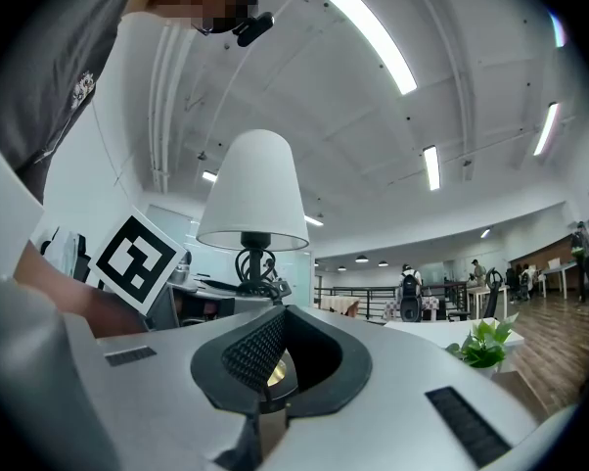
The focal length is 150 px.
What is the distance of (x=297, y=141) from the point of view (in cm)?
278.2

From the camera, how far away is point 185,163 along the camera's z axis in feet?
10.158

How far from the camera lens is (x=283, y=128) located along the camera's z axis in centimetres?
249.9

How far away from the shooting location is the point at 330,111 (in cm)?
207.4

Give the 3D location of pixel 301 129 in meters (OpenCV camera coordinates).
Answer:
(0.151, -2.066, 2.500)

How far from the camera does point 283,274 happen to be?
4799mm

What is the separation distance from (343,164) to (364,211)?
2140 mm

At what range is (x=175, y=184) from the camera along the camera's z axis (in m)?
3.062

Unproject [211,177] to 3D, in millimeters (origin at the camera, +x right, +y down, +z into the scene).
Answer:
(-1639, -1139, 2568)

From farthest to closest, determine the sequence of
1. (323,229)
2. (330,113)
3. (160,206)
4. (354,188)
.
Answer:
(323,229) > (354,188) > (160,206) > (330,113)

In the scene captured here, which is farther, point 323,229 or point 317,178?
point 323,229

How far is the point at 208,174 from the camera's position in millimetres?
2500

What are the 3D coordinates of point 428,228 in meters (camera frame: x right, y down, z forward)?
(3.716, -0.159, 3.298)

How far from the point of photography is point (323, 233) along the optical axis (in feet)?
19.302

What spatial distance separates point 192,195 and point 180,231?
101.2 centimetres

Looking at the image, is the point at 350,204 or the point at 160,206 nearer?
the point at 160,206

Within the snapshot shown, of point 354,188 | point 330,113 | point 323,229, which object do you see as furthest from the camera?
point 323,229

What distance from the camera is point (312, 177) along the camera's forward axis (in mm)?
3862

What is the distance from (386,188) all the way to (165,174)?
5.494 m

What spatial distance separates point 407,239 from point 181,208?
619.8 cm

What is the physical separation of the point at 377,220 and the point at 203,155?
4.948 metres

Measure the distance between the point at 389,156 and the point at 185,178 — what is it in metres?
5.126

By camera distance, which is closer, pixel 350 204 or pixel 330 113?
pixel 330 113
